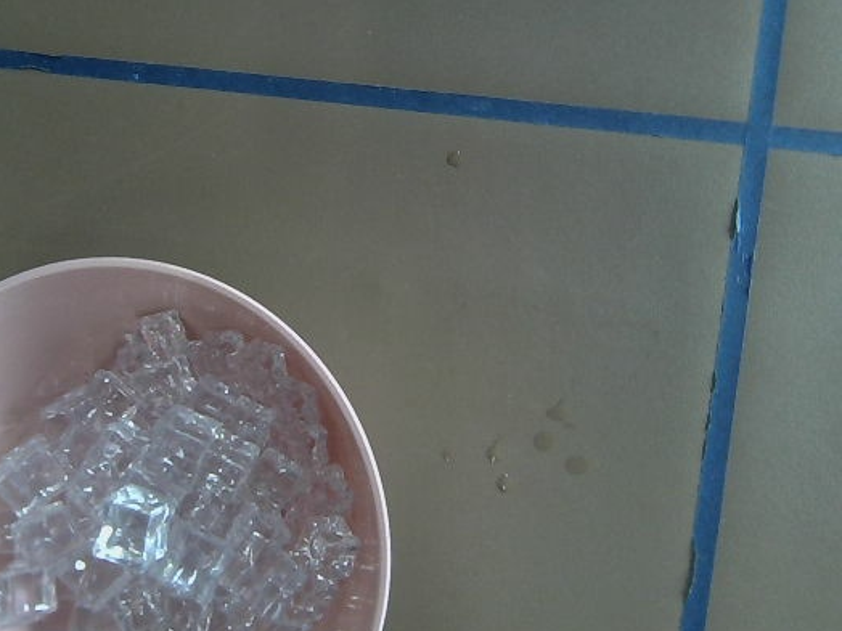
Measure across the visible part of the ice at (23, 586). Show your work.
Real size ≈ 2.4 cm
Opposite edges: (23, 565), (23, 623)
Size in pixels = 623 − 565 = 58 px
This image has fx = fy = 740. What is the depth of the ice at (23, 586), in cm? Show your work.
Distance from the camera = focal length × real size ÷ size in pixels = 740 × 2.4 ÷ 58 = 30.6 cm
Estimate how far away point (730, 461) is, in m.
0.32
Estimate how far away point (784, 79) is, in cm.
32.8
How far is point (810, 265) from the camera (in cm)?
32.3
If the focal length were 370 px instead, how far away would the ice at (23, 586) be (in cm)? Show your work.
Distance from the camera = focal length × real size ÷ size in pixels = 370 × 2.4 ÷ 58 = 15.3 cm
